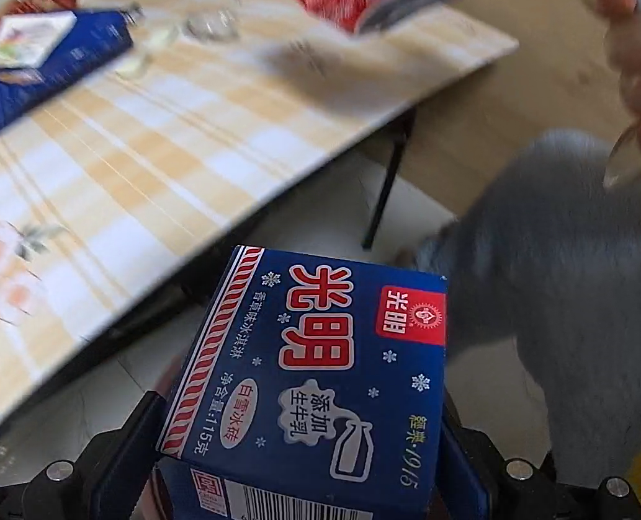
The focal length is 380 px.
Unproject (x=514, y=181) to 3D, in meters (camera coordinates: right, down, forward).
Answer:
(0.184, -0.077, 0.324)

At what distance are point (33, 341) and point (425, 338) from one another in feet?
0.481

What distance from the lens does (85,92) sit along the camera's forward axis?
22.9 centimetres

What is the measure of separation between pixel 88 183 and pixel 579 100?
30.47 inches

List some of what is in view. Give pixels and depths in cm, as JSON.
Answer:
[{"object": "blue ice-cream carton", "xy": [310, 426], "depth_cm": 8.4}]

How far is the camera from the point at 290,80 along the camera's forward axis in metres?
0.262

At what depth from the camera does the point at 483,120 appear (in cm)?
73.9

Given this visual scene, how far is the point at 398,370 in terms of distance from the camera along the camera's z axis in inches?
3.72

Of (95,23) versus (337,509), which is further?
(95,23)

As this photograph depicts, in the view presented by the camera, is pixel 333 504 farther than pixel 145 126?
No

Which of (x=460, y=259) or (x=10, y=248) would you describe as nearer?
(x=10, y=248)

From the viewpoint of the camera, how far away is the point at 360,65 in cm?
30.0

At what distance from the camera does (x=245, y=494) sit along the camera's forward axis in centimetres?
7.6

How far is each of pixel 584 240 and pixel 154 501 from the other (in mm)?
368

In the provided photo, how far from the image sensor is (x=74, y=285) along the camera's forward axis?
0.139 metres

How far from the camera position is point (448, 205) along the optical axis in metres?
0.940

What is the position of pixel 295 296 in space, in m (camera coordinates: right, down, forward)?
(-0.008, 0.011, 0.114)

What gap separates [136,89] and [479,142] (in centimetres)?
74.2
